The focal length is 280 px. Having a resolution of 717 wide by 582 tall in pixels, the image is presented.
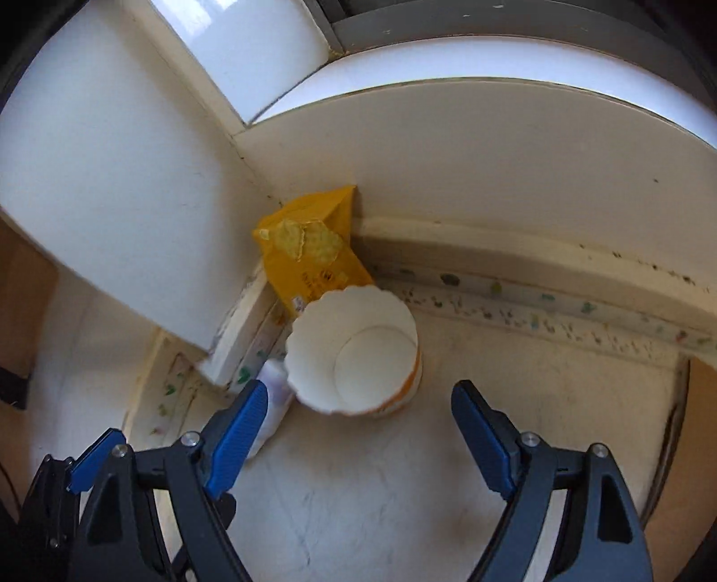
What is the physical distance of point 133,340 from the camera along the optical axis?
16.1cm

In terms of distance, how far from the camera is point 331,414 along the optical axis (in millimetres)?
126

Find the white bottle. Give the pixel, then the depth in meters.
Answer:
(275, 394), 0.125 meters

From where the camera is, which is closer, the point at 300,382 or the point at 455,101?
the point at 455,101

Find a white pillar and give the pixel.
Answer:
[112,178]

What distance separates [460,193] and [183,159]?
0.130 metres

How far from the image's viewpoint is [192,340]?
0.130 m

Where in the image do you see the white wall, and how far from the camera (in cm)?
[493, 170], 8.2 cm

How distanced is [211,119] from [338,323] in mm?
124

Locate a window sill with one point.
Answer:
[448, 62]

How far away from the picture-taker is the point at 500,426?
0.075m

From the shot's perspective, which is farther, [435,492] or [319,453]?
[319,453]

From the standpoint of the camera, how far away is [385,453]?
107 mm

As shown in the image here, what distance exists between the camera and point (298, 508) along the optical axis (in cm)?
10.7

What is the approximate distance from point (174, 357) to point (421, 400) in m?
0.172

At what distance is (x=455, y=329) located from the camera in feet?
0.397

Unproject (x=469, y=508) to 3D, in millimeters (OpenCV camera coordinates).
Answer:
(45, 81, 83)

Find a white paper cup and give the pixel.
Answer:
(358,353)

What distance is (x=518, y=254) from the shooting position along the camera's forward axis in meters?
0.099

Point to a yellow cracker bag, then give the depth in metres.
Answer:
(309, 250), 0.114 metres

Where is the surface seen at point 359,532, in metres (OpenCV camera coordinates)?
(0.000, 0.100, 0.092)

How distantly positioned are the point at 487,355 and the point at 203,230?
15.0 cm

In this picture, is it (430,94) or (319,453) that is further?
(319,453)
